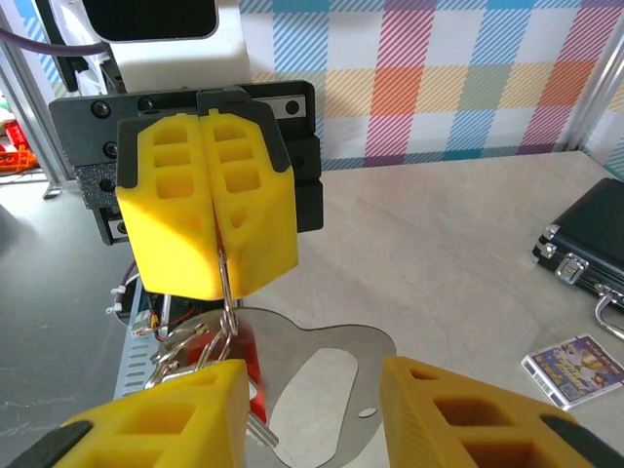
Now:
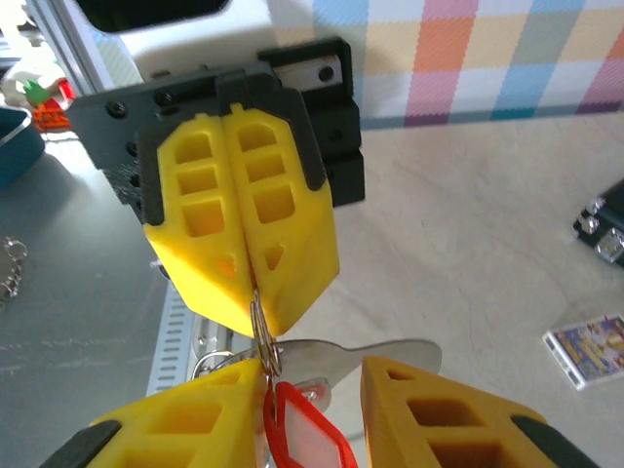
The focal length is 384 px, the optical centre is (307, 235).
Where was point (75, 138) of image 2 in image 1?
[19, 181]
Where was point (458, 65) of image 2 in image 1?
[411, 109]
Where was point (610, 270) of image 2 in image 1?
[572, 292]
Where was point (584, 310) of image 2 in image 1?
[555, 332]
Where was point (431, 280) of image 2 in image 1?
[406, 311]
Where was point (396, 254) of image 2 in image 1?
[369, 288]
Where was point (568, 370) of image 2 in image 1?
[551, 394]
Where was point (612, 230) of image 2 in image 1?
[569, 254]
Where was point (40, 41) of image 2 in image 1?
out of view
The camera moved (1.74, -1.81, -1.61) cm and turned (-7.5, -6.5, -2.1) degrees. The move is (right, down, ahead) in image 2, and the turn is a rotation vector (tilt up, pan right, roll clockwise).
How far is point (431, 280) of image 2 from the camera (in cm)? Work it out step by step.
Same point in image 1: (406, 311)
Lens distortion: small
Corrected for the turn = (406, 311) rotated by (7.5, 6.5, 2.1) degrees = (450, 266)
Parallax in x = 450 - 431 = 19 px
Pixels from centre = 450 - 307 = 143 px
Depth = (focal length * move right - pixels from centre * move ahead) / parallax = (384 * 1.74 - 143 * (-1.61)) / 19 = (668.16 - (-230.23)) / 19 = 898.39 / 19 = 47.3 cm
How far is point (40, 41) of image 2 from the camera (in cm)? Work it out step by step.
Same point in image 1: out of view, so can't triangulate
Estimated depth ~ 97.8 cm
